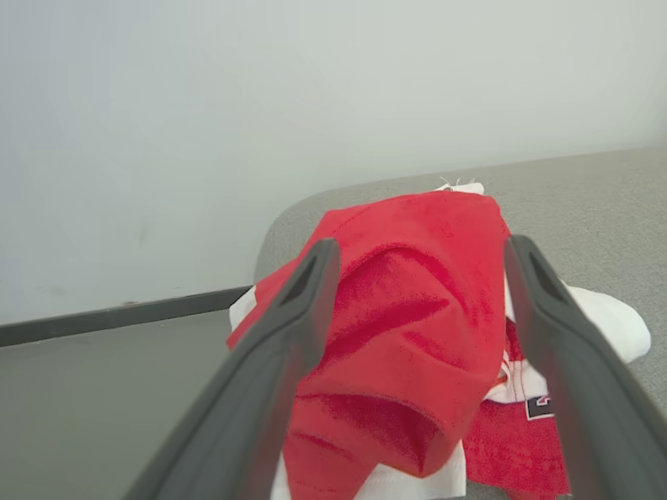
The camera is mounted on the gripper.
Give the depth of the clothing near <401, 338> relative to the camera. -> 15.4 centimetres
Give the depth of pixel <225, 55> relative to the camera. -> 62.4 centimetres
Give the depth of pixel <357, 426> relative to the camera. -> 15.7 centimetres
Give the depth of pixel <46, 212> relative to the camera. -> 74.5 centimetres
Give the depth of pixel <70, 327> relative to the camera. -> 88.3 centimetres
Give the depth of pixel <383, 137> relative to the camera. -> 70.6 centimetres
